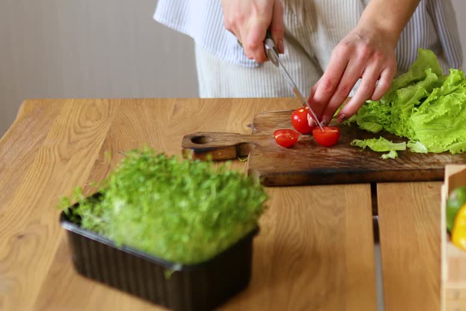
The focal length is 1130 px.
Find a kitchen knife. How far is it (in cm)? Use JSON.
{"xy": [277, 63], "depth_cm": 149.7}
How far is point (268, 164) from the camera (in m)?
1.406
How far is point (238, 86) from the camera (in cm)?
178.0
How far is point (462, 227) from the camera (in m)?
1.086
